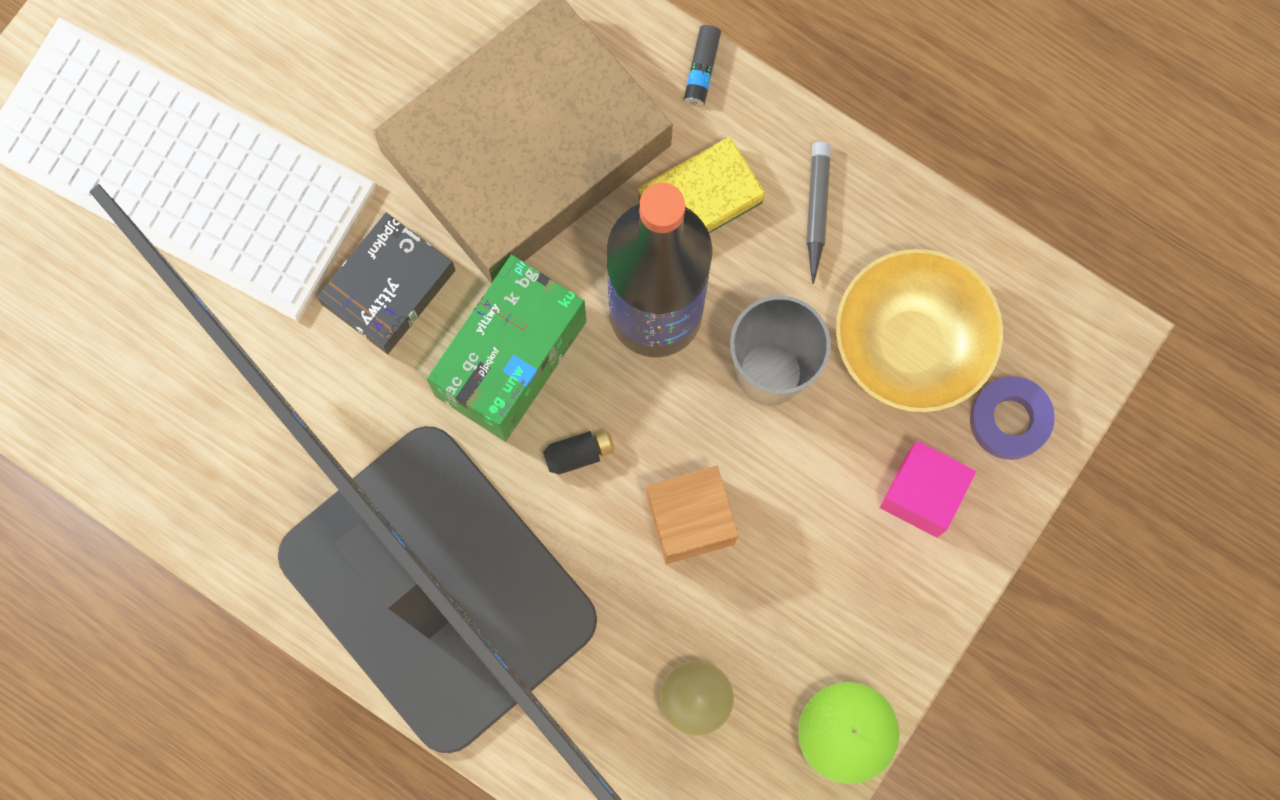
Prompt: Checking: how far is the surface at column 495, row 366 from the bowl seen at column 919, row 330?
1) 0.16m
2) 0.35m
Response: 2

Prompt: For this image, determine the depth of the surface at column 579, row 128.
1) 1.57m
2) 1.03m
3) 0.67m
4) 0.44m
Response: 1

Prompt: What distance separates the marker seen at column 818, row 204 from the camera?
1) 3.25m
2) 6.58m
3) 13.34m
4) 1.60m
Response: 4

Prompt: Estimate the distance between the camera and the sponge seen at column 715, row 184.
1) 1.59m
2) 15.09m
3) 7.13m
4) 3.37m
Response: 1

